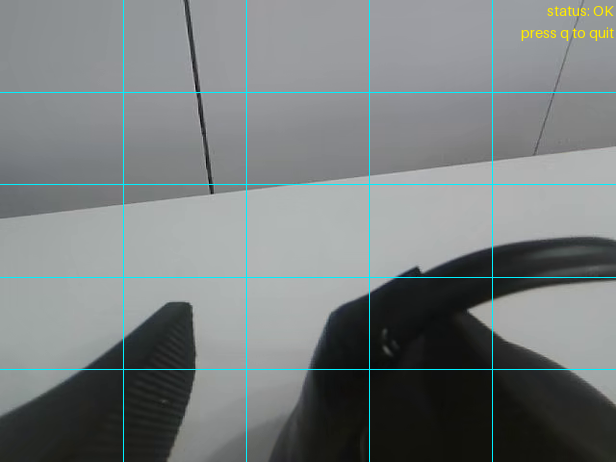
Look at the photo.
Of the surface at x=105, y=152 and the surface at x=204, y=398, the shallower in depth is the surface at x=204, y=398.
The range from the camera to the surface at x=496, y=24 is 58 centimetres.
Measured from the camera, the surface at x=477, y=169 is 52 centimetres away.
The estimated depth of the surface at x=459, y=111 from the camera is 64 centimetres.
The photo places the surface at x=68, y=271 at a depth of 41 centimetres.
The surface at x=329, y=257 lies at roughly 42 centimetres from the camera.
